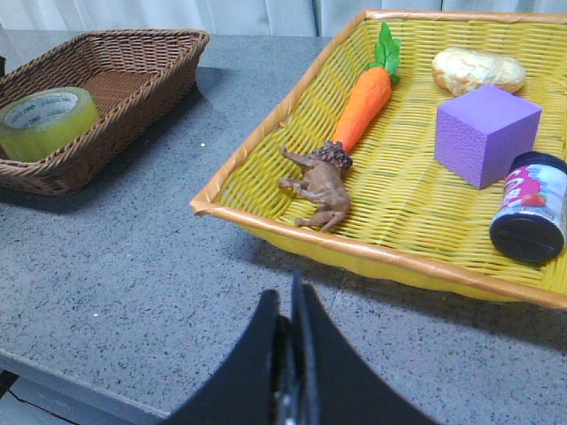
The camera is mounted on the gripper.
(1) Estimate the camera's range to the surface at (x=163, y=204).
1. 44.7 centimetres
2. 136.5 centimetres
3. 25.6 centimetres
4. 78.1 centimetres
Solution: 1
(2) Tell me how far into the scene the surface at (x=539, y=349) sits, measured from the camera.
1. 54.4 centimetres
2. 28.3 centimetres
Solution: 2
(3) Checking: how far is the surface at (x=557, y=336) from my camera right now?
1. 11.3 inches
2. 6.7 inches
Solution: 1
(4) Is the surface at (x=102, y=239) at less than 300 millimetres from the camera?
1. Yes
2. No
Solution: 2
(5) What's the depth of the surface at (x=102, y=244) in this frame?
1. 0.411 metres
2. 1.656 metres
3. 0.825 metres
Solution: 1
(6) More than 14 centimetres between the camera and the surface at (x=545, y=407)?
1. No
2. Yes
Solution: 2
